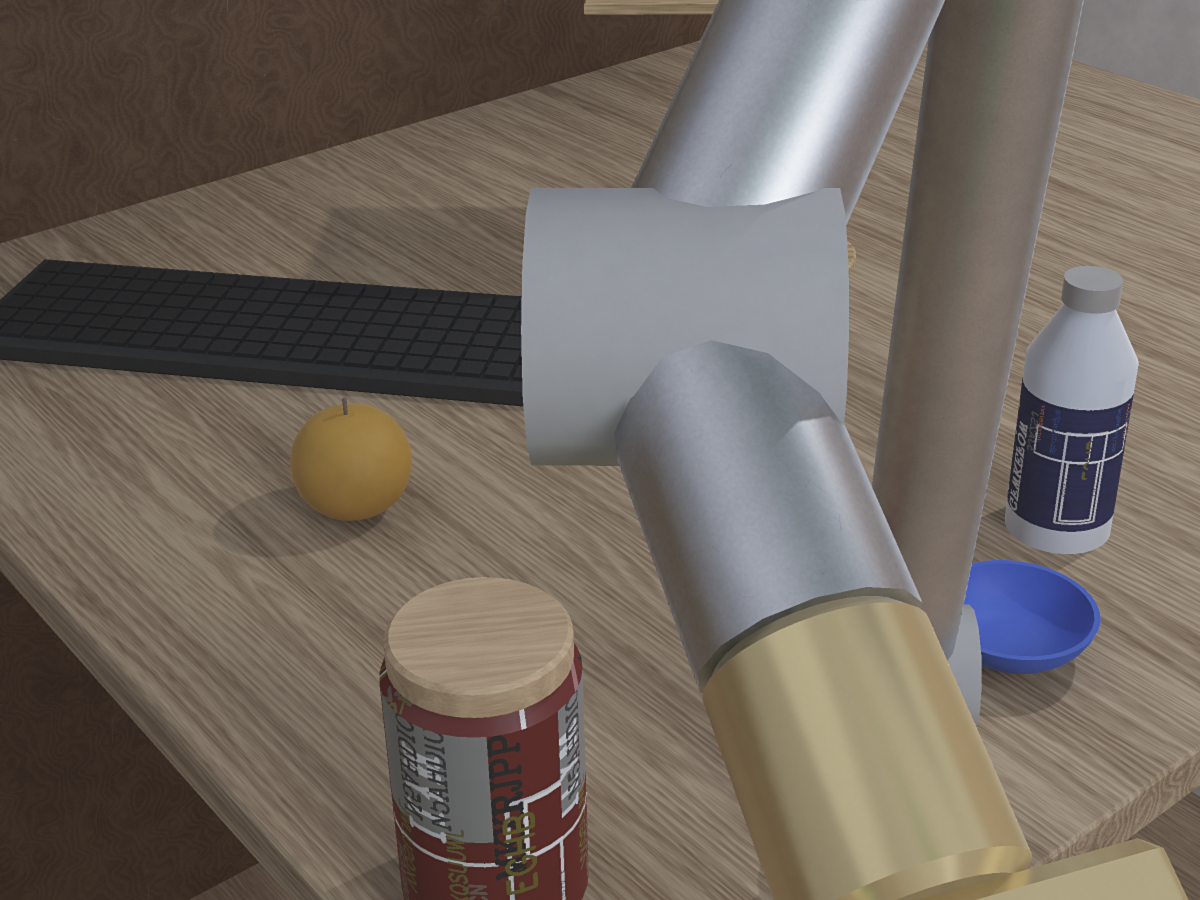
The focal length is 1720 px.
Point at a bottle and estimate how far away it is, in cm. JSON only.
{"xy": [1073, 419], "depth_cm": 91.1}
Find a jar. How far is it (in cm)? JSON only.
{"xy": [486, 744], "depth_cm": 65.6}
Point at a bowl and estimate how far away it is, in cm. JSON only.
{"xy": [1029, 616], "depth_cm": 90.0}
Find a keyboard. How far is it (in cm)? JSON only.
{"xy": [267, 330], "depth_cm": 116.3}
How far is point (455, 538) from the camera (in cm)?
97.9
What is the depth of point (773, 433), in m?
0.29
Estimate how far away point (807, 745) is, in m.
0.27
